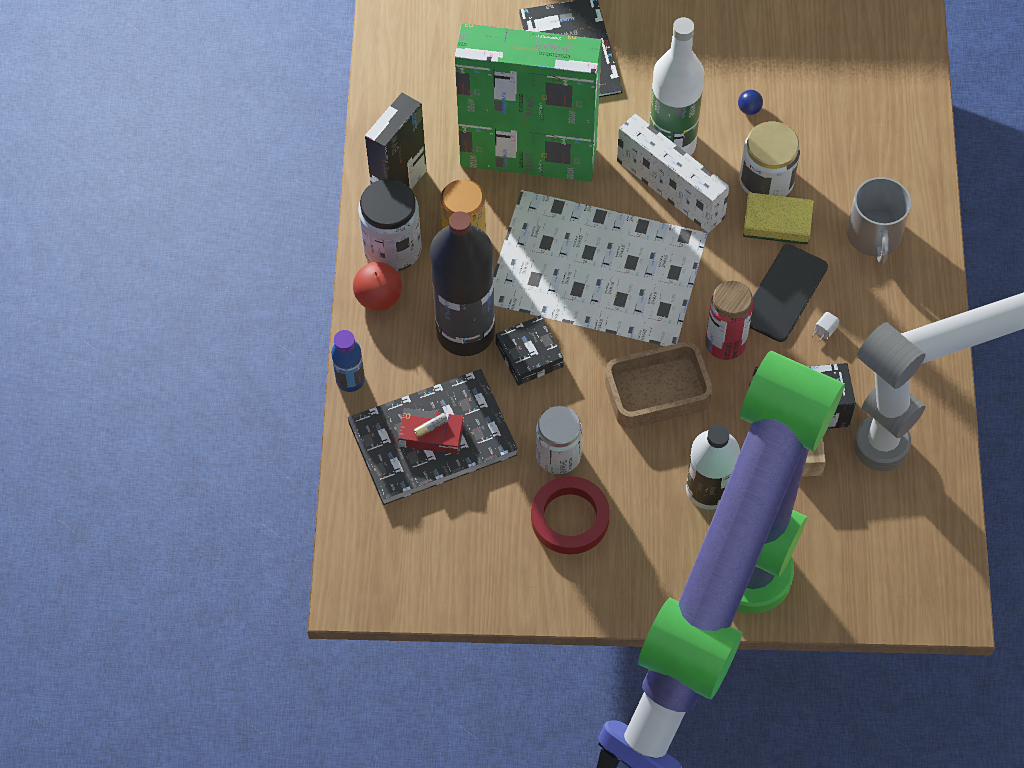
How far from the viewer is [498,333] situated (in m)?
3.268

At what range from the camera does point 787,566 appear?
10.128 ft

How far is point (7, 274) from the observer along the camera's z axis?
4.158m

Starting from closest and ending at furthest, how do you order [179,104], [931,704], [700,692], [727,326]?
1. [700,692]
2. [727,326]
3. [931,704]
4. [179,104]

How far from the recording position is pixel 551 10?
3.571 meters

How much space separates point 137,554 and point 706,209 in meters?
1.240

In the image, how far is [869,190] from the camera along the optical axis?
334.4 cm

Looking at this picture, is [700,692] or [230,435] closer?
[700,692]

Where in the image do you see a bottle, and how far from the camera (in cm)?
[463,286], 310.4 cm

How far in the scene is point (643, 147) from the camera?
334.8cm

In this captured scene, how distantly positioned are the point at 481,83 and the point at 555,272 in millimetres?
315

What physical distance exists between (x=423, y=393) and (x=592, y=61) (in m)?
0.542

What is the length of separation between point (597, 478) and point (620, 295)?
30.8cm

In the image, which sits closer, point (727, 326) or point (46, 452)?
point (727, 326)

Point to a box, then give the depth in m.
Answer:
(434, 438), 3.172 m

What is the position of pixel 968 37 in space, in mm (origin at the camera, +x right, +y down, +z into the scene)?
(911, -691, 4397)

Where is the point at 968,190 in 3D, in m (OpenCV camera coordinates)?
(0.876, -0.371, 4.229)

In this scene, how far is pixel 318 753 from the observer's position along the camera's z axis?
3.717m

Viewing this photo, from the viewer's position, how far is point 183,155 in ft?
14.042
